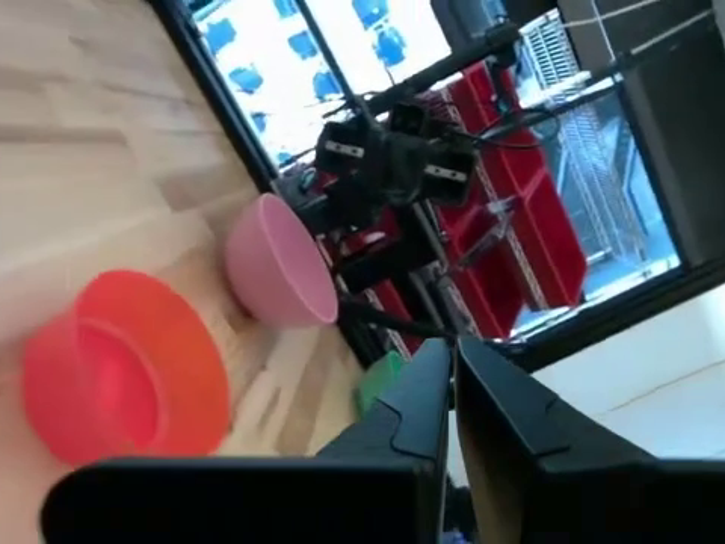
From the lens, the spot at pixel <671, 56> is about 2.8 metres away.
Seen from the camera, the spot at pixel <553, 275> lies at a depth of 2.2 metres.
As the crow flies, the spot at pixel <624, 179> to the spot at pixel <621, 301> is 2.5 metres.
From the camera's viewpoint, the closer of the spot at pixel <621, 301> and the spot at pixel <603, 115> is the spot at pixel <621, 301>.
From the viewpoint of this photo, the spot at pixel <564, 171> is 3.0 metres away.
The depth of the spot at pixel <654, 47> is 2.8 metres.
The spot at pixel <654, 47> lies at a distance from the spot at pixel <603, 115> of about 0.5 metres.
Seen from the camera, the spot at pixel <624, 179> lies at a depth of 2.9 metres.
